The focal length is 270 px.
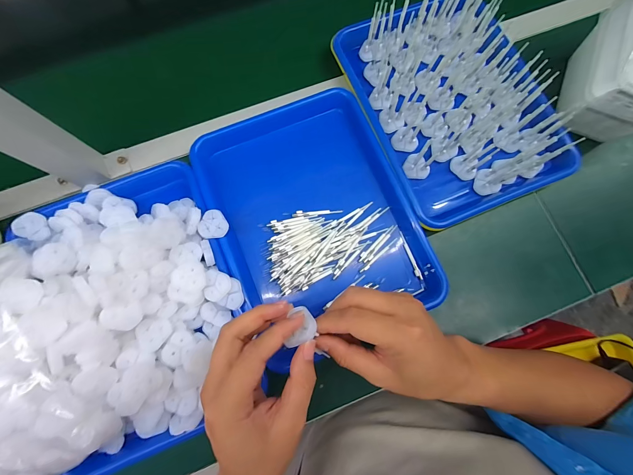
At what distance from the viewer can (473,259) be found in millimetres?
386

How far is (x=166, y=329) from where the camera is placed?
31.8cm

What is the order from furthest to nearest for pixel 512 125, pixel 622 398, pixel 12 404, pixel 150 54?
pixel 150 54 > pixel 512 125 > pixel 622 398 > pixel 12 404

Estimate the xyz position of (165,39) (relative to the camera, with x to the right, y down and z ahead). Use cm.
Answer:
(-34.0, -44.7, 61.8)

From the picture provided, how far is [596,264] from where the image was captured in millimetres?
369

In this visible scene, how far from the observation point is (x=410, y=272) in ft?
1.22

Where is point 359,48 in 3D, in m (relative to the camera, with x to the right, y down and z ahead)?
(0.066, -0.288, 0.416)

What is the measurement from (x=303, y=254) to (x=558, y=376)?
1.033 feet

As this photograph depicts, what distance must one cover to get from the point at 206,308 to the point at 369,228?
0.775 feet

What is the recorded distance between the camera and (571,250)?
380 mm

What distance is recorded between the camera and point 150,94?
621 mm

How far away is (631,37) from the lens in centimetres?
31.1

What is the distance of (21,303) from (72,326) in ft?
0.17

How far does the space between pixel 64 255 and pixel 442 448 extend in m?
0.47

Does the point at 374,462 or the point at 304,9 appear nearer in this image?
the point at 374,462

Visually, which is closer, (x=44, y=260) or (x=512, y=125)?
(x=44, y=260)

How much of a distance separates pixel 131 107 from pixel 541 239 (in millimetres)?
812

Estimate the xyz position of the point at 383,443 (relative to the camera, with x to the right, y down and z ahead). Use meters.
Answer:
(0.076, 0.233, 0.309)

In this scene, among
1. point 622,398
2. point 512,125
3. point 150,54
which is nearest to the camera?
point 622,398

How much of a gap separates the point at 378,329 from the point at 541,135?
0.36m

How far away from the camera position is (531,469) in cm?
23.1

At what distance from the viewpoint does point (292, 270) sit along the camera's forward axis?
1.173 ft

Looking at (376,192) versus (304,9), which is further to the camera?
(304,9)
